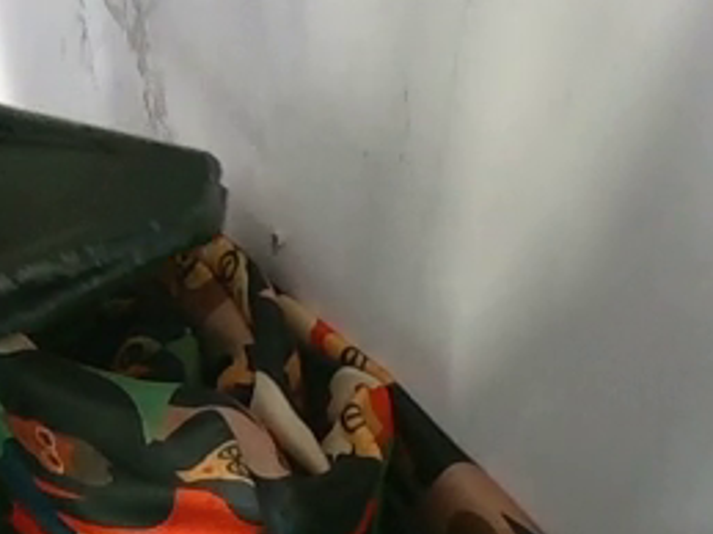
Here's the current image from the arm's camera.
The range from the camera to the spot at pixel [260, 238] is 15.3cm.
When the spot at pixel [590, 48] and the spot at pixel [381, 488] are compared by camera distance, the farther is the spot at pixel [381, 488].
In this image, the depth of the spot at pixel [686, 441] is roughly 10.0cm.
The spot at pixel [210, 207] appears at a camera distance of 13.3cm.
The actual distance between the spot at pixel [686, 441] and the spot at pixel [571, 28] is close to 3.9cm.
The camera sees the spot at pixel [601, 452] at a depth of 11.0cm.
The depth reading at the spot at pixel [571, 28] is 9.8cm.
